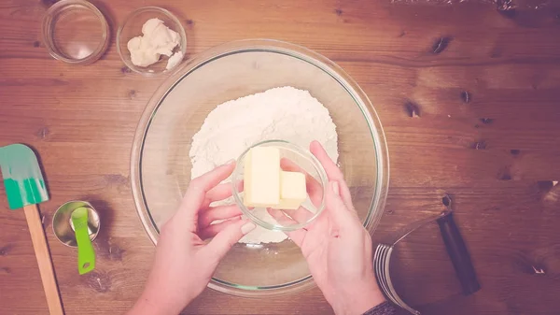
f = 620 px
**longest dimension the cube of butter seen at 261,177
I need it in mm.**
52 millimetres.

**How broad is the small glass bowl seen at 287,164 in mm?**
Just about 90 millimetres.

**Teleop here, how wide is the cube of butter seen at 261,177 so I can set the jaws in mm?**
32 millimetres

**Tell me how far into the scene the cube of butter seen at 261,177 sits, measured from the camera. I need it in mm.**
The cube of butter seen at 261,177 sits about 553 millimetres away.

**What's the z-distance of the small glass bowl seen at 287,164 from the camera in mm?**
I'd say 622 millimetres.

